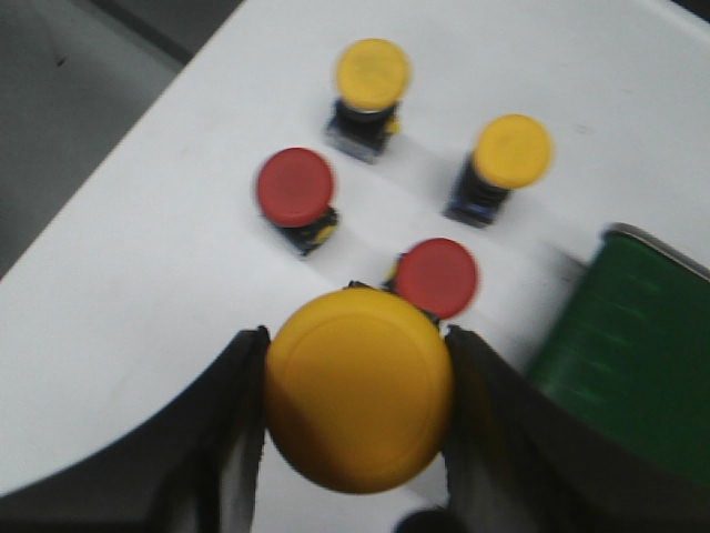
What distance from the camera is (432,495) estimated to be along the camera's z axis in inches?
11.49

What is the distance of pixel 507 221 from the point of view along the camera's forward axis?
331 millimetres

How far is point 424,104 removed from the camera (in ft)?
1.138

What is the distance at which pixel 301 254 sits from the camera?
0.305 meters

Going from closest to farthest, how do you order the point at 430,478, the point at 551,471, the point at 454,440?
1. the point at 551,471
2. the point at 454,440
3. the point at 430,478

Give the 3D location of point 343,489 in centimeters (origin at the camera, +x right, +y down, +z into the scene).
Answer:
(-0.2, 4.8, 10.5)

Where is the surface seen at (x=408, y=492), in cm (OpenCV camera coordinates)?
(2.8, 13.3, 29.2)

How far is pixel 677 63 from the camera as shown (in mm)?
362

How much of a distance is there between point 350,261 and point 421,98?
0.116 m

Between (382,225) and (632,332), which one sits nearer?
(632,332)

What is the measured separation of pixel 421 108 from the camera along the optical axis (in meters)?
0.346

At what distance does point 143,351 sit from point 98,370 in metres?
0.025

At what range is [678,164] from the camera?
34.5 centimetres

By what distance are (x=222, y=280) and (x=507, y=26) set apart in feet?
0.812

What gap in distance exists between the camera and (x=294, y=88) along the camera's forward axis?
34.5 cm

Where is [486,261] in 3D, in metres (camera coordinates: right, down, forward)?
(0.078, 0.012, 0.324)

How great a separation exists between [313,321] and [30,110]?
125.1cm

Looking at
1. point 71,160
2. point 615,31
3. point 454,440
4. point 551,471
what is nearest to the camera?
point 551,471

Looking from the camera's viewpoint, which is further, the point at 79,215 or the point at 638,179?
the point at 638,179

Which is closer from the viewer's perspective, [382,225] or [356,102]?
[356,102]

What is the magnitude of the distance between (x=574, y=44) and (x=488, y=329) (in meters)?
0.198

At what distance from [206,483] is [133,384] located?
0.252 m

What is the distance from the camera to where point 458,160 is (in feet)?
1.112
